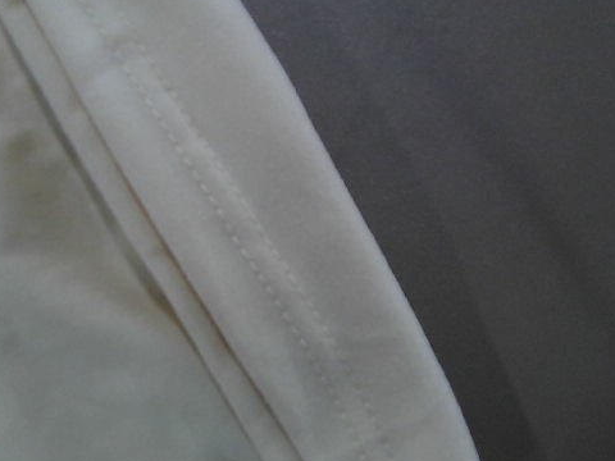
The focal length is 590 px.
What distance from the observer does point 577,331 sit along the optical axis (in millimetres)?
152

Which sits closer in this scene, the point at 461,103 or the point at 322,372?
the point at 322,372

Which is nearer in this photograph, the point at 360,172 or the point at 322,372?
the point at 322,372

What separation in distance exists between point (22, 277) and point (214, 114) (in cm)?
6.1

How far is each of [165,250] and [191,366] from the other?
2.8 cm

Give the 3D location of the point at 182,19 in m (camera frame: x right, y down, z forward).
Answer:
(-0.031, -0.052, 0.146)

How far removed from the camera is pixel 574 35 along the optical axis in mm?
161

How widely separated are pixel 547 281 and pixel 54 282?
123 mm

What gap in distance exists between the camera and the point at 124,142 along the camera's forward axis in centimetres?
13.9

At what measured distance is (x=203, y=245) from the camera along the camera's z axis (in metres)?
0.136

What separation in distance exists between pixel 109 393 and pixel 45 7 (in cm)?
9.5

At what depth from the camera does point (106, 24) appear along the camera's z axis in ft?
0.475

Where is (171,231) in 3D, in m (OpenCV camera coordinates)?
(-0.032, 0.000, 0.136)

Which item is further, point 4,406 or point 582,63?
point 582,63

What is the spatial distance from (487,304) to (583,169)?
4.3 cm

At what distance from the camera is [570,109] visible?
158 millimetres

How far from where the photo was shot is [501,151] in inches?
6.19

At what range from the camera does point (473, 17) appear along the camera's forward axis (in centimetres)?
16.1

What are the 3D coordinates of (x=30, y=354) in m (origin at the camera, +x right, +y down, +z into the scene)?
(-0.067, 0.030, 0.140)

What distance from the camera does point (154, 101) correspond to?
0.141 metres
